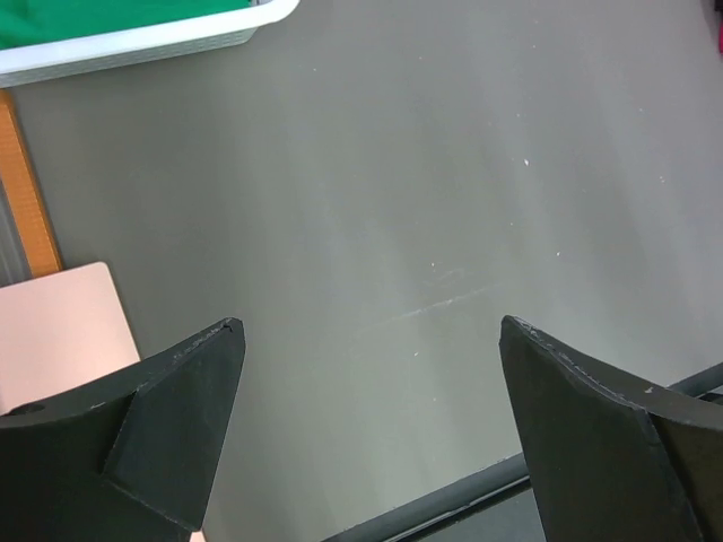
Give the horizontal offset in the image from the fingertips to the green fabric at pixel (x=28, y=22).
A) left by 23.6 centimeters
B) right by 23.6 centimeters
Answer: A) left by 23.6 centimeters
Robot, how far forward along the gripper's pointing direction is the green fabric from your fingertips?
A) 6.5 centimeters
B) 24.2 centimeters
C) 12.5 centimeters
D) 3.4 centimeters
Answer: B) 24.2 centimeters
